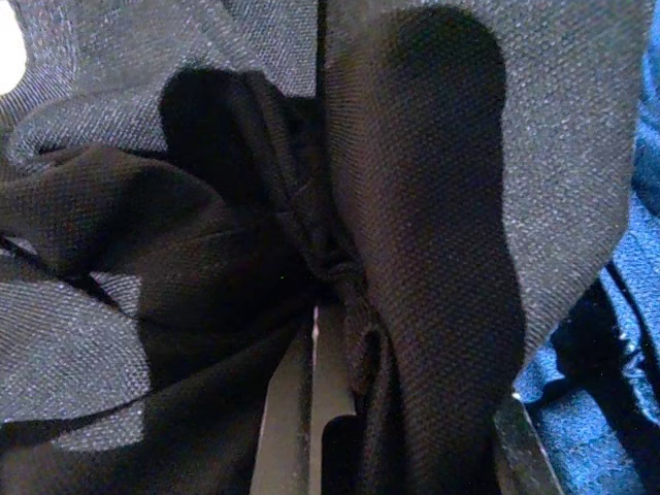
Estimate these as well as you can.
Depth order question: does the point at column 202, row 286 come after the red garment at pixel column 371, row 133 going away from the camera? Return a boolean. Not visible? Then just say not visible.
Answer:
not visible
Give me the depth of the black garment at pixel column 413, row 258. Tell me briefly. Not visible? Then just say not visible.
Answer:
Maybe 6.6 cm.
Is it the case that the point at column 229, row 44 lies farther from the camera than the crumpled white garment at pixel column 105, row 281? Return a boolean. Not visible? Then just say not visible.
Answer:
not visible
